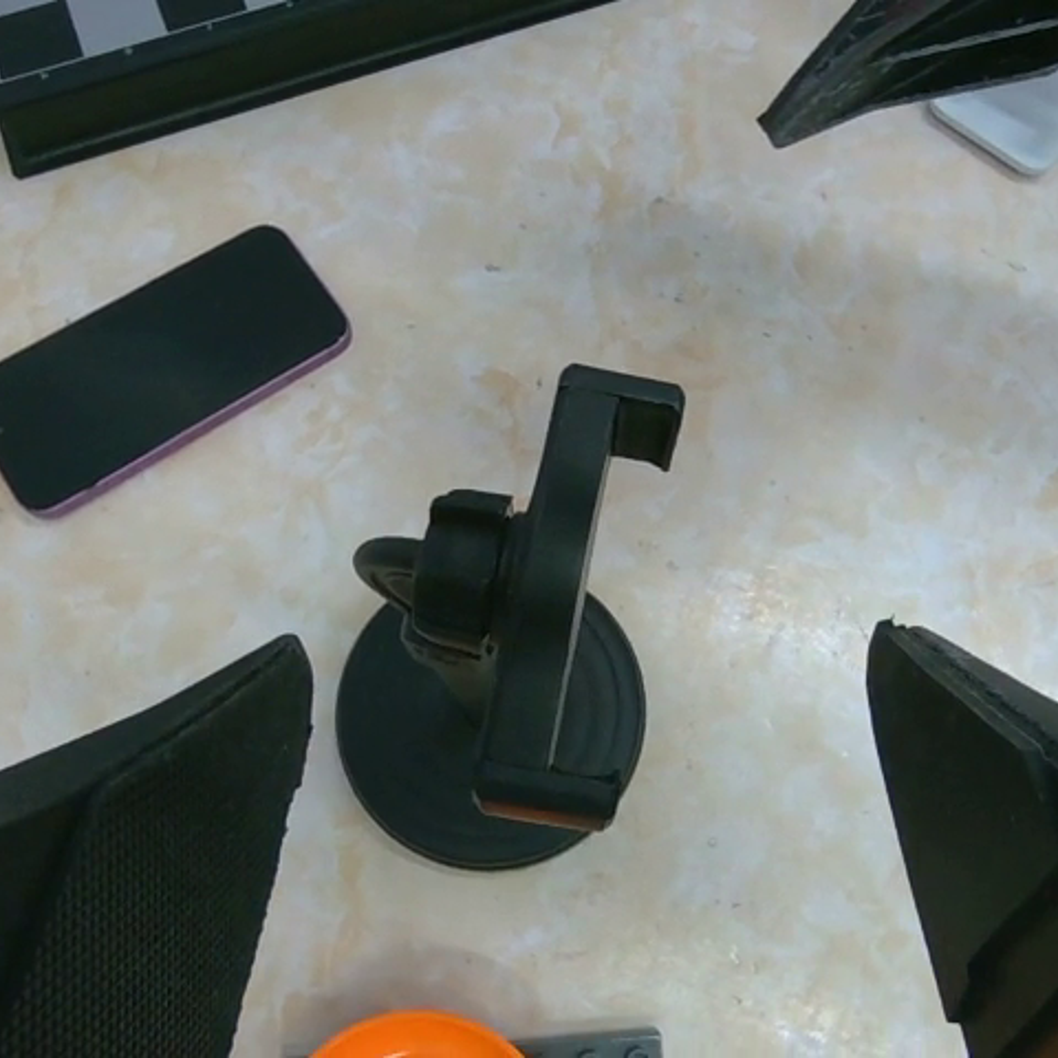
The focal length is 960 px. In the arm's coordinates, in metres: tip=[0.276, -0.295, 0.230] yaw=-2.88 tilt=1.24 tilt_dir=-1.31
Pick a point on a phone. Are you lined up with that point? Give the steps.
Phone: at (115, 391)
Spot straight below the gripper: (603, 796)
Gap right in the image ≈ -0.197 m
Gap up in the image ≈ 0.155 m
Image right, in the arm's axes = (cos(yaw), sin(yaw)) = (cos(-2.88), sin(-2.88)) = (-0.966, -0.259)
Image up, in the arm's axes = (-sin(yaw), cos(yaw)) = (0.259, -0.966)
Move = gap right × image right + gap up × image up = -0.197 × (-0.966, -0.259) + 0.155 × (0.259, -0.966) = (0.230, -0.099) m
New position = tip + move = (0.276, -0.295) + (0.230, -0.099) = (0.506, -0.394) m
Length of the move = √(0.230² + (-0.099)²) = 0.250 m
Lined up (within 0.02 m)? 0.250 ≥ 0.02, so no
